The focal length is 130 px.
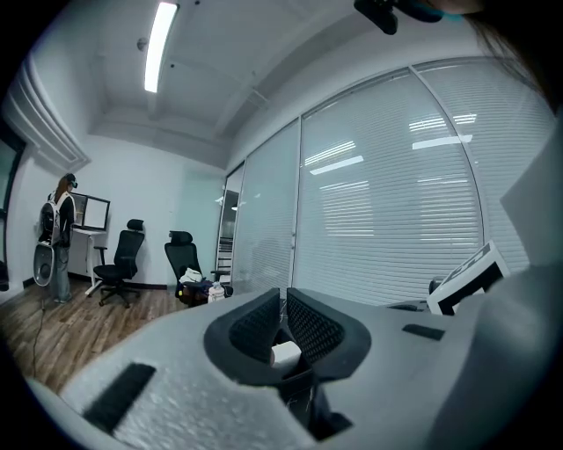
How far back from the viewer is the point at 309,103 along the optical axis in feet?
3.63

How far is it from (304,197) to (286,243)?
1.271ft

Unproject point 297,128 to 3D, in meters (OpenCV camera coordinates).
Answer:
(0.157, -0.963, 1.173)

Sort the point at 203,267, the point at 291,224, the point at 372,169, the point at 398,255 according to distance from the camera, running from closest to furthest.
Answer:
the point at 398,255, the point at 372,169, the point at 291,224, the point at 203,267

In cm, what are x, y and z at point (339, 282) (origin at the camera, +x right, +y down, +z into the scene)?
(33.3, 34.8, 70.4)

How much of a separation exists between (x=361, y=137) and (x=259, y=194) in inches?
44.89

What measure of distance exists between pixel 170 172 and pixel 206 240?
153.4cm

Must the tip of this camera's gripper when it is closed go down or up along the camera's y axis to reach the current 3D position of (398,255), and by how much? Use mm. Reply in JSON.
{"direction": "down", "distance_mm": 101}

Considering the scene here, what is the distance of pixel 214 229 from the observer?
260.5cm

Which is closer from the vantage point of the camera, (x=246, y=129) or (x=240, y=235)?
(x=240, y=235)

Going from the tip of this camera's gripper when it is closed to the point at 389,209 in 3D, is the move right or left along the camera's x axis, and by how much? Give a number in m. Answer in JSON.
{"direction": "right", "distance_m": 0.543}

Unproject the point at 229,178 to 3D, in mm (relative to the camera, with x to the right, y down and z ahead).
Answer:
(-1195, -1008, 2789)

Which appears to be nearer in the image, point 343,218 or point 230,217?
point 343,218

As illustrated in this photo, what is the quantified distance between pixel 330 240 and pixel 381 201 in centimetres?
37.0

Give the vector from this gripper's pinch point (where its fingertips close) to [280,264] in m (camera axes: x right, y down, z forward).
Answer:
(-0.025, 0.283, 0.954)

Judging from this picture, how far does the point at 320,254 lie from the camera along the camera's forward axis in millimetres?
826

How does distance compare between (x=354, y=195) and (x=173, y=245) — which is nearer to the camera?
(x=354, y=195)

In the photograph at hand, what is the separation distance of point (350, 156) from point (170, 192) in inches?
112.42

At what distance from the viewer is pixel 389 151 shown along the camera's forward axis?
1.913 feet

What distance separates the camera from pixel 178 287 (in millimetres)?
1143

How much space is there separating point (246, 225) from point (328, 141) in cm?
124.9

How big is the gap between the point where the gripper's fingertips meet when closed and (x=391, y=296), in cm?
71.7

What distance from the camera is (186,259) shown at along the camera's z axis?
145.7 cm

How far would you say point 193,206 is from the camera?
2.33 m

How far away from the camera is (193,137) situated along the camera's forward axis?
7.575 ft

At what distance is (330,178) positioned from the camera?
854 millimetres

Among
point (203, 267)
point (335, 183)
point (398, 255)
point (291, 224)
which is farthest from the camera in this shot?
point (203, 267)
